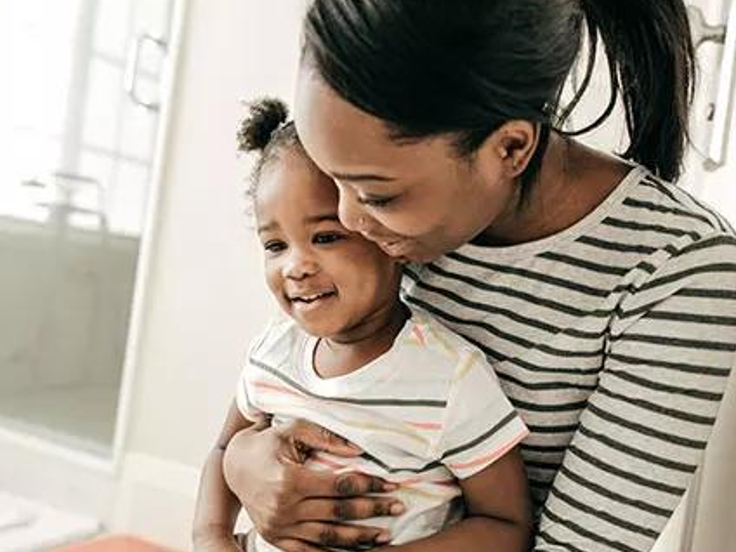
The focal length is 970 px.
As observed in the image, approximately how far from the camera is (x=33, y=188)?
3095 millimetres

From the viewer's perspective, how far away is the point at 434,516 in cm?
83

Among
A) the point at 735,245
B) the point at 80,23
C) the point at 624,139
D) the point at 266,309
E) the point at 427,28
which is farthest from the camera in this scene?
the point at 80,23

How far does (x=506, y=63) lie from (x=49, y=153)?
2676 millimetres

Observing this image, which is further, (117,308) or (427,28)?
(117,308)

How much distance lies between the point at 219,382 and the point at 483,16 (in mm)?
1587

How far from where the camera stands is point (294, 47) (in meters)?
2.11

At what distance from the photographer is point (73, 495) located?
2.36 m

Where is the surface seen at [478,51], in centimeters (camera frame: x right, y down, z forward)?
(8, -15, 68)

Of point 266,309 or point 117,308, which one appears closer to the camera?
point 266,309

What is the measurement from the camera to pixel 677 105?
882 millimetres

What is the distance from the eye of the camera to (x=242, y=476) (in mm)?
877

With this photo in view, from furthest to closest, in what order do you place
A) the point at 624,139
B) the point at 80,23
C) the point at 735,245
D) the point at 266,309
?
the point at 80,23, the point at 266,309, the point at 624,139, the point at 735,245

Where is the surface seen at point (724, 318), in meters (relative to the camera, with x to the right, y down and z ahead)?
(0.28, 0.03, 0.76)

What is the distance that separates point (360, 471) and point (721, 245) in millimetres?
348

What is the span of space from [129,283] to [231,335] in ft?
4.83

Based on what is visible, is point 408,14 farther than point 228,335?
No

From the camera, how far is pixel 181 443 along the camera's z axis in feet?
7.15

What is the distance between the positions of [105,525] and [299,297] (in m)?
1.64

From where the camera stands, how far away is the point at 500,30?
2.23 feet

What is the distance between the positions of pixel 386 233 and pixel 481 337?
0.16 metres

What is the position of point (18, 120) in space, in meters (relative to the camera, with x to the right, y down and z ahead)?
(-1.07, -0.47, 2.97)

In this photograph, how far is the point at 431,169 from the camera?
0.72m
